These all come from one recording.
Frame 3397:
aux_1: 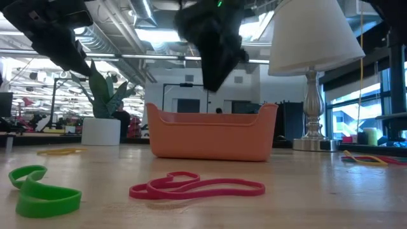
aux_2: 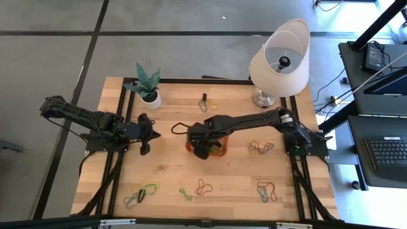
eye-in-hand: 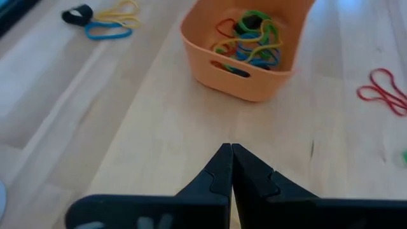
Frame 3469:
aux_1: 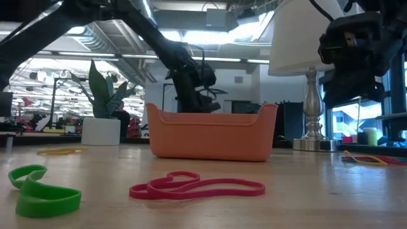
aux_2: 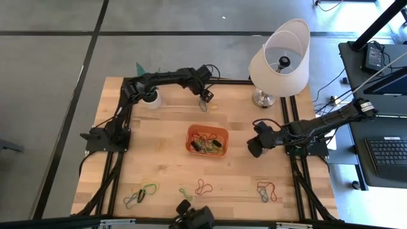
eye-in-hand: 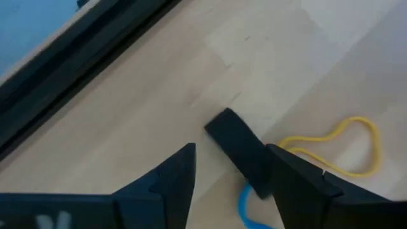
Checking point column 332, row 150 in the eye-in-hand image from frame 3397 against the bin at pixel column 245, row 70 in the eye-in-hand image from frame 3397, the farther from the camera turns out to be point column 332, row 150 in the eye-in-hand image from frame 3397.
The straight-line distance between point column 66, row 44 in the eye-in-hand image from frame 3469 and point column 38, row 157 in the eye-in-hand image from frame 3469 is 2.6 inches.
